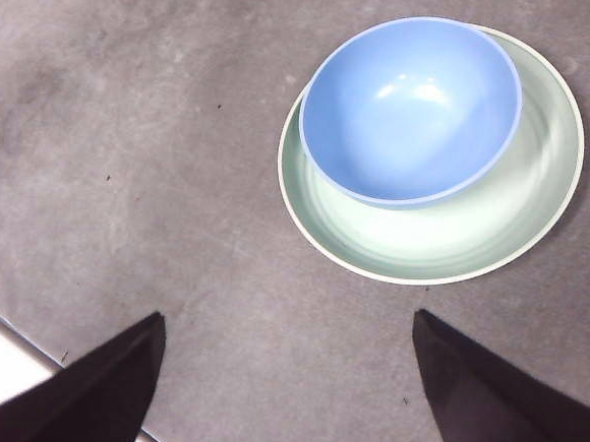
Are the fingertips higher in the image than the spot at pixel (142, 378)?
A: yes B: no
A
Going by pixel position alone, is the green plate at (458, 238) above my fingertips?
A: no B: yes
B
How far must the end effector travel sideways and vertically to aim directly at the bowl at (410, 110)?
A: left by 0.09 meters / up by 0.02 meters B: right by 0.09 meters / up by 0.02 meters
B
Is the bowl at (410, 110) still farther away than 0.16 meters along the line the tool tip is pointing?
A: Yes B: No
A
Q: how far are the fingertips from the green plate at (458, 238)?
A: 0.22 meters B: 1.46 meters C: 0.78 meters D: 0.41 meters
A
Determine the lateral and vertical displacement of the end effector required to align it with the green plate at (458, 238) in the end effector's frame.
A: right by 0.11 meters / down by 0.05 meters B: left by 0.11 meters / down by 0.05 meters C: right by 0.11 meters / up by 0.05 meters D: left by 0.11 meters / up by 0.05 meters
A
